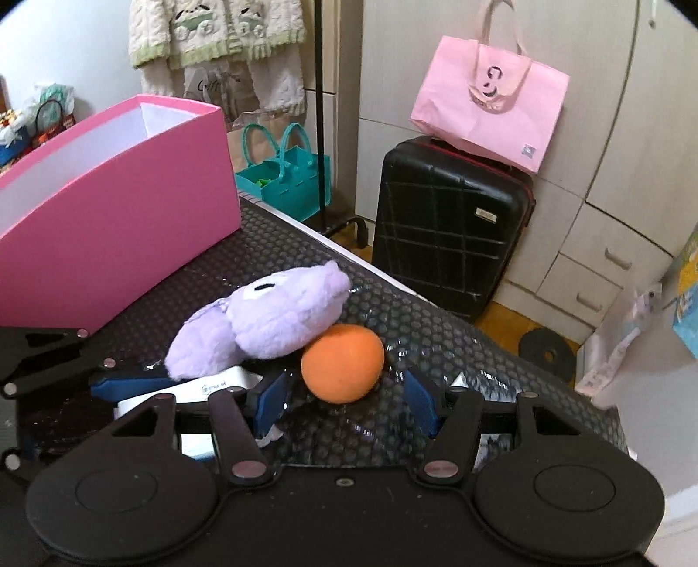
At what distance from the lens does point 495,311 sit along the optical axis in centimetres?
105.1

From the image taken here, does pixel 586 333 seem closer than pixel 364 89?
No

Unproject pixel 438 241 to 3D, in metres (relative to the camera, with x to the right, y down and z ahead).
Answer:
(0.228, -0.149, 0.755)

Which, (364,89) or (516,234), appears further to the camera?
(364,89)

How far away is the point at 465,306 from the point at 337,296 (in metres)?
0.774

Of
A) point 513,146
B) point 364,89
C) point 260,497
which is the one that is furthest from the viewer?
point 364,89

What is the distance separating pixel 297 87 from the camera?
100.2 cm

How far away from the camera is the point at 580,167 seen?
60.4cm

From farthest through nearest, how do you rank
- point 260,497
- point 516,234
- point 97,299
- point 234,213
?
point 516,234, point 234,213, point 97,299, point 260,497

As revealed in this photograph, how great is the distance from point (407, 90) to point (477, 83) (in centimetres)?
24.6

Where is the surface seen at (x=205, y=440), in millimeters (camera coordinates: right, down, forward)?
(-65, 65, 133)

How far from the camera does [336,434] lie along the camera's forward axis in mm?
162

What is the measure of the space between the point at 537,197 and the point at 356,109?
2.449 feet

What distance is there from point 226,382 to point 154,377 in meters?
0.043

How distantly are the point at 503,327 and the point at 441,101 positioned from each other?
0.744m

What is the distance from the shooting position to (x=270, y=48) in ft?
2.616

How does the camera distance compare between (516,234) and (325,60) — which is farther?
(325,60)

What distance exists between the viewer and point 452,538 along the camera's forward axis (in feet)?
0.125

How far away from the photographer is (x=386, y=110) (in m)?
0.825

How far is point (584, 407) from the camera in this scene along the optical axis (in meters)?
0.156

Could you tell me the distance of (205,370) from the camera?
15.6 cm

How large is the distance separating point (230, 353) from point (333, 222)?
1.135 metres

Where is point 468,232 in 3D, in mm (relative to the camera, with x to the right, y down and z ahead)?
(282, -160, 689)
